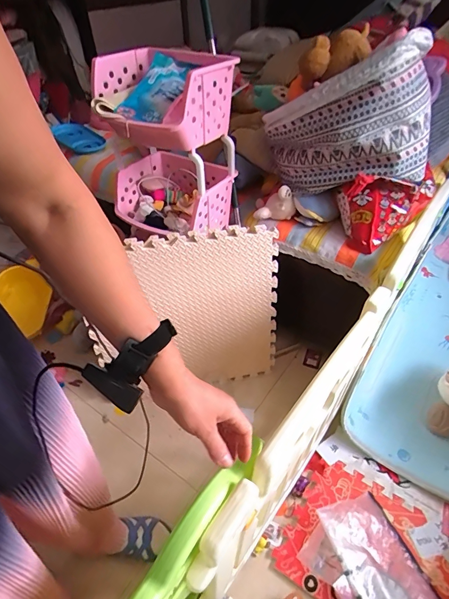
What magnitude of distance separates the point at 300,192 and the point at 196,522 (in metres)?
0.976

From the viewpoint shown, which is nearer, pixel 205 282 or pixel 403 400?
pixel 205 282

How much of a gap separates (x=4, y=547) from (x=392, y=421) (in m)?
1.127

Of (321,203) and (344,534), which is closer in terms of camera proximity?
(344,534)

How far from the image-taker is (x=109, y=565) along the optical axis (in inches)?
39.74

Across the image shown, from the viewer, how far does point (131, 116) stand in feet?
3.046

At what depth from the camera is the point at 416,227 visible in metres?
1.241

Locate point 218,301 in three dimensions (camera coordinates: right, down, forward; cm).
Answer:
(-1.8, 0.6, 121.6)

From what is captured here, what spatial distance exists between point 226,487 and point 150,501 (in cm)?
61.3

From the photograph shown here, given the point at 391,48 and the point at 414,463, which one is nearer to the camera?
the point at 391,48

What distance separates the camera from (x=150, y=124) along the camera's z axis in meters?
0.916

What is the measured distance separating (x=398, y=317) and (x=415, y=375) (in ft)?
1.091

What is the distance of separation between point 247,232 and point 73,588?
3.514 ft

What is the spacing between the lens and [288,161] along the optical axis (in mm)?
1161

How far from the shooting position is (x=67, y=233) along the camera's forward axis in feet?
1.154

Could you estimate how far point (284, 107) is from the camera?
1.045 metres

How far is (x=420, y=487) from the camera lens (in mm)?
1088

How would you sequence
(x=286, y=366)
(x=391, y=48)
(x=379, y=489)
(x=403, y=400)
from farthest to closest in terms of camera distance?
(x=286, y=366)
(x=403, y=400)
(x=379, y=489)
(x=391, y=48)

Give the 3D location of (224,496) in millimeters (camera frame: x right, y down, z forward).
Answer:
(0, 310, 583)

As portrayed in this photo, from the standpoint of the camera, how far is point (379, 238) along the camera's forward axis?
1.115 m

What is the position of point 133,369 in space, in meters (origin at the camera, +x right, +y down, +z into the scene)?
(-0.101, 0.078, 0.410)

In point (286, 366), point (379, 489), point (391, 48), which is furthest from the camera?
point (286, 366)

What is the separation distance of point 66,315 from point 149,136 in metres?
0.924
